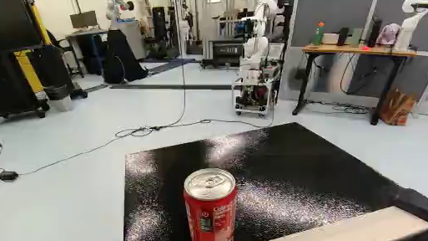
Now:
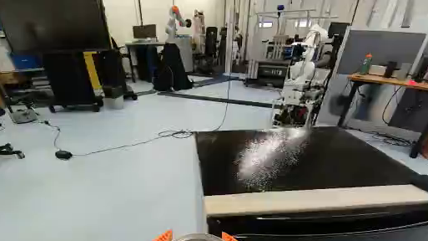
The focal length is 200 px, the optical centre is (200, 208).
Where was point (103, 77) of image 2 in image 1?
[43, 77]
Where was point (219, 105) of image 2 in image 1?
[176, 92]
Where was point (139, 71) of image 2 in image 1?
[86, 64]
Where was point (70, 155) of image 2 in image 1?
[15, 175]
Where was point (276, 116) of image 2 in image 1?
[237, 99]
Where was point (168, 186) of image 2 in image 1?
hidden
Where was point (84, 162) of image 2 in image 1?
[33, 180]
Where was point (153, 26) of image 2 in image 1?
[93, 12]
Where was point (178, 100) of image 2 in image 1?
[132, 92]
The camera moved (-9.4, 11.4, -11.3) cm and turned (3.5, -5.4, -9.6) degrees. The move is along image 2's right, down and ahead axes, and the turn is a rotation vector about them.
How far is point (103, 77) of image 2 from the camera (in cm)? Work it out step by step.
In image 1: (43, 77)
Lens distortion: small
With the camera's turn undone = (43, 77) rotated by (-3.5, 5.4, 9.6) degrees = (97, 81)
Shift in x = 97 - 103 = -6 px, too small to triangulate
Estimated depth ≈ 410.7 cm
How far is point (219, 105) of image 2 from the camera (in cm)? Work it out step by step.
In image 1: (176, 92)
Lens distortion: small
With the camera's turn undone = (176, 92) rotated by (-3.5, 5.4, 9.6) degrees = (213, 107)
Shift in x = 213 - 219 = -6 px, too small to triangulate
Estimated depth ≈ 408.3 cm
